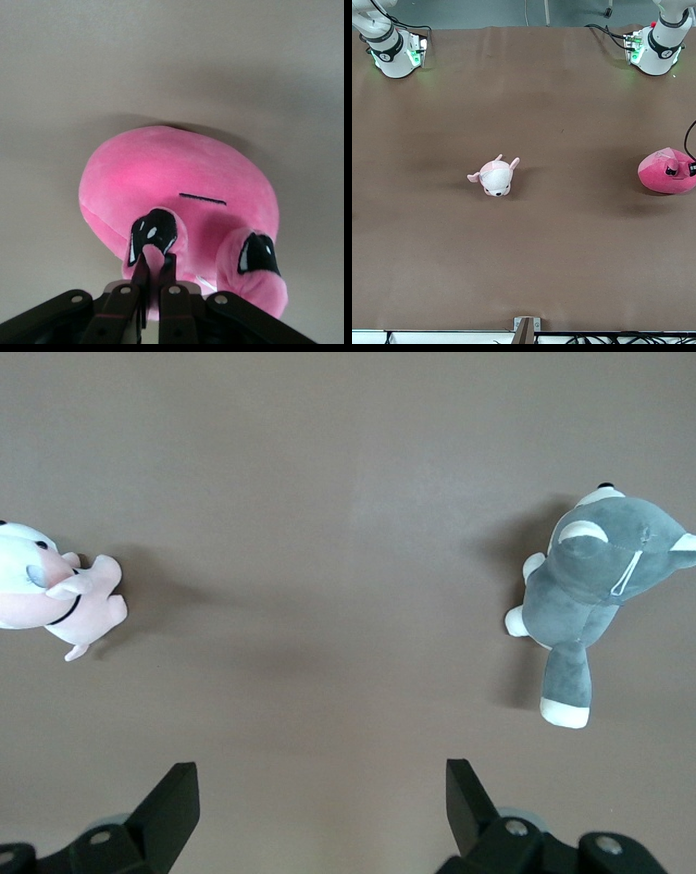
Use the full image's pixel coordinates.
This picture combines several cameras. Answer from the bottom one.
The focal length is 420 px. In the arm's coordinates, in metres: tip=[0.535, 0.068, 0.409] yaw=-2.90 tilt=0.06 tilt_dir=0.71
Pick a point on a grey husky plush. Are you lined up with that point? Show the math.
Grey husky plush: at (593, 591)
Spot straight below the gripper: (356, 614)
Error right in the picture ≈ 0.249 m
Error up in the picture ≈ 0.040 m
Picture right, in the arm's axes = (cos(yaw), sin(yaw)) = (cos(-2.90), sin(-2.90)) = (-0.971, -0.239)
Picture up, in the arm's axes = (-sin(yaw), cos(yaw)) = (0.239, -0.971)
Move = error right × picture right + error up × picture up = 0.249 × (-0.971, -0.239) + 0.040 × (0.239, -0.971) = (-0.232, -0.098) m
Target = tip + move = (0.535, 0.068) + (-0.232, -0.098) = (0.303, -0.030) m
Distance to move = √((-0.232)² + (-0.098)²) = 0.252 m
Lined up (within 0.02 m)? 0.252 ≥ 0.02, so no
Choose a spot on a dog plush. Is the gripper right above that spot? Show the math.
Dog plush: at (54, 591)
Spot straight below the gripper: (356, 614)
Error right in the picture ≈ -0.308 m
Error up in the picture ≈ 0.048 m
Picture right, in the arm's axes = (cos(yaw), sin(yaw)) = (cos(-2.90), sin(-2.90)) = (-0.971, -0.239)
Picture up, in the arm's axes = (-sin(yaw), cos(yaw)) = (0.239, -0.971)
Move = error right × picture right + error up × picture up = -0.308 × (-0.971, -0.239) + 0.048 × (0.239, -0.971) = (0.311, 0.027) m
Target = tip + move = (0.535, 0.068) + (0.311, 0.027) = (0.846, 0.095) m
Distance to move = √(0.311² + 0.027²) = 0.312 m
Lined up (within 0.02 m)? 0.312 ≥ 0.02, so no
